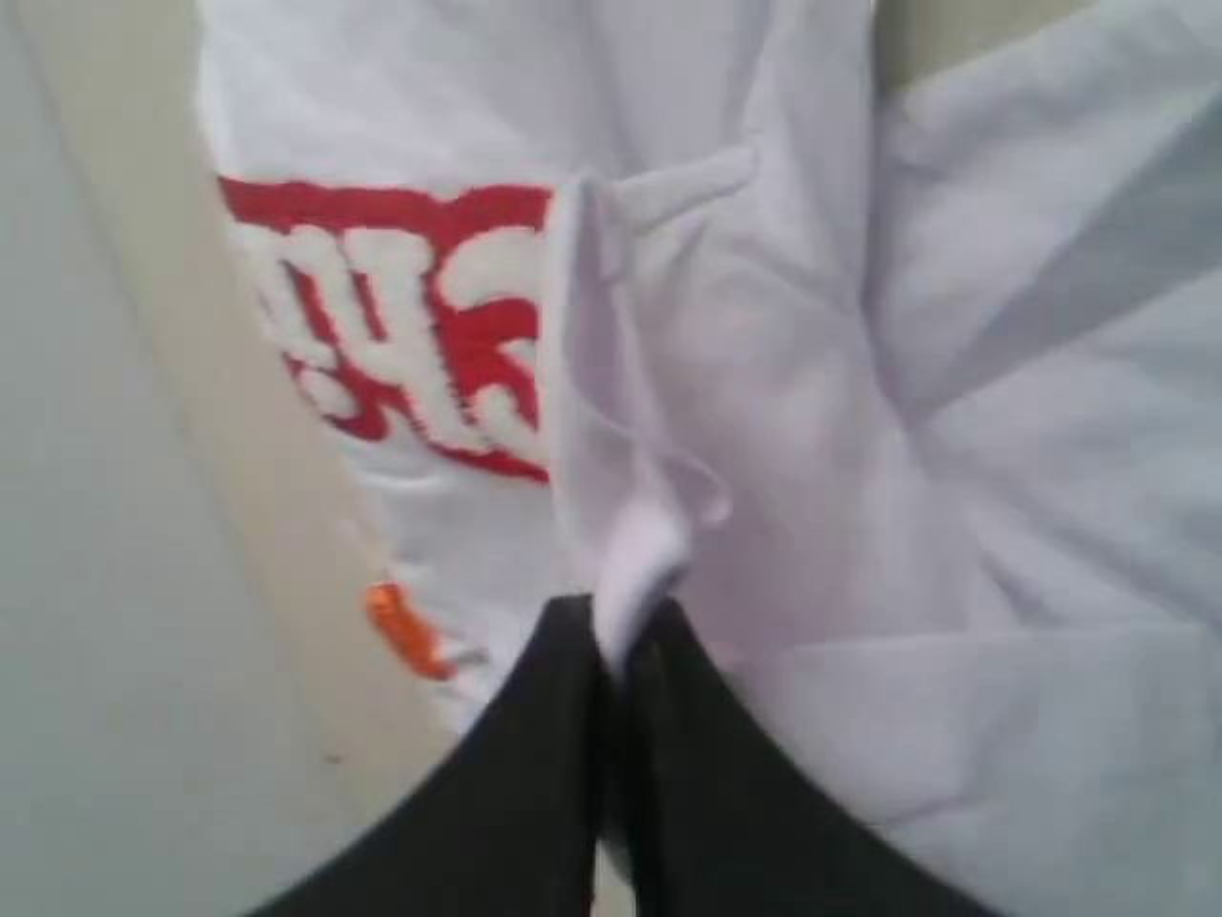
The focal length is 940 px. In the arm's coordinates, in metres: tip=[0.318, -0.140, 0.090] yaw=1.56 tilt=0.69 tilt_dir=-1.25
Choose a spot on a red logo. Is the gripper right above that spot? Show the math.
Red logo: at (401, 295)
Where the gripper would land: (939, 348)
Offset right in the picture ≈ -0.133 m
Offset up in the picture ≈ -0.016 m (measured parallel to the ground, though from here the point appears above the landing spot)
Picture right, in the arm's axes = (cos(yaw), sin(yaw)) = (cos(1.56), sin(1.56)) = (0.011, 1.000)
Picture up, in the arm's axes = (-sin(yaw), cos(yaw)) = (-1.000, 0.011)
Move = offset right · picture right + offset up · picture up = -0.133 · (0.011, 1.000) + (-0.016) · (-1.000, 0.011) = (0.015, -0.133) m
Target = tip + move = (0.318, -0.140) + (0.015, -0.133) = (0.333, -0.273) m
Length of the move = √(0.015² + (-0.133)²) = 0.134 m
Lined up (within 0.02 m)? 0.134 ≥ 0.02, so no
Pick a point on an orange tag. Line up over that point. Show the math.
Orange tag: at (413, 639)
Where the gripper would land: (939, 348)
Offset right in the picture ≈ -0.182 m
Offset up in the picture ≈ -0.195 m
Picture right, in the arm's axes = (cos(yaw), sin(yaw)) = (cos(1.56), sin(1.56)) = (0.011, 1.000)
Picture up, in the arm's axes = (-sin(yaw), cos(yaw)) = (-1.000, 0.011)
Move = offset right · picture right + offset up · picture up = -0.182 · (0.011, 1.000) + (-0.195) · (-1.000, 0.011) = (0.193, -0.184) m
Target = tip + move = (0.318, -0.140) + (0.193, -0.184) = (0.511, -0.324) m
Length of the move = √(0.193² + (-0.184)²) = 0.267 m
Lined up before the move (within 0.02 m)? 0.267 ≥ 0.02, so no
